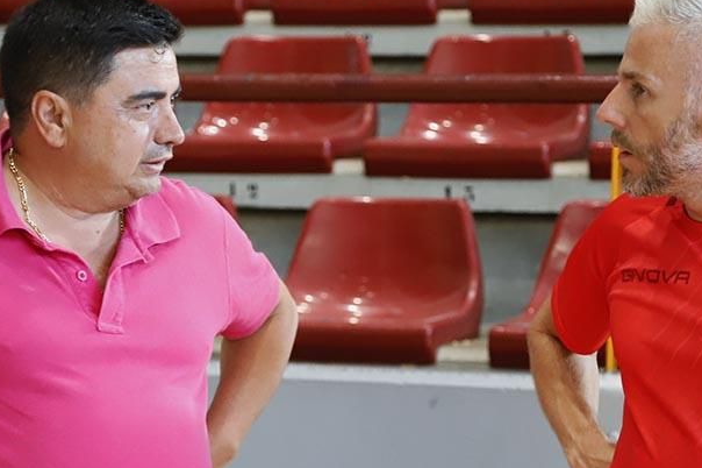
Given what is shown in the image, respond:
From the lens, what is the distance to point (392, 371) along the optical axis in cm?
329

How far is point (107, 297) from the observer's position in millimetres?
1845

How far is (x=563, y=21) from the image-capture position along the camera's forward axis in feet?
17.7

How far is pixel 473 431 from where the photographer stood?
316 cm

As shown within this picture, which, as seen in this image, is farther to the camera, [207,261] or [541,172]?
[541,172]

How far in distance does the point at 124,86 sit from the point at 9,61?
0.47 ft

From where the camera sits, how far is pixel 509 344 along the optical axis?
134 inches

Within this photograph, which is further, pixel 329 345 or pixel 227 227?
pixel 329 345

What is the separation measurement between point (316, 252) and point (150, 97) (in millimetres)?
2171

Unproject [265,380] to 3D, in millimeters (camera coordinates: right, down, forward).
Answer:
(-114, 194, 2218)

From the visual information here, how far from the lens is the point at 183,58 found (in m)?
5.86

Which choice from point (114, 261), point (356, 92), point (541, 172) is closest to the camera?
point (114, 261)

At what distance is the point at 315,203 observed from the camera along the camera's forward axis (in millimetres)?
4060

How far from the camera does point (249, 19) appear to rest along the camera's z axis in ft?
19.0

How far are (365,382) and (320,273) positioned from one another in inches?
32.7

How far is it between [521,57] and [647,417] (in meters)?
3.26

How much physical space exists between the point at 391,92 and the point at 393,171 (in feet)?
4.72

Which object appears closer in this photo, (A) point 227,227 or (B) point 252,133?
(A) point 227,227

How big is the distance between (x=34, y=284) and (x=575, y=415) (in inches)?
28.6

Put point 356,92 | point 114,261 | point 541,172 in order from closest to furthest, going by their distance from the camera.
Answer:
point 114,261 < point 356,92 < point 541,172

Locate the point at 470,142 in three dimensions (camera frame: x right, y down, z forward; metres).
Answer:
(0.33, -0.25, 4.68)

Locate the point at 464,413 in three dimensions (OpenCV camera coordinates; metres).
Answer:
(0.22, 0.34, 3.16)

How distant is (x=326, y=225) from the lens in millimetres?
4054
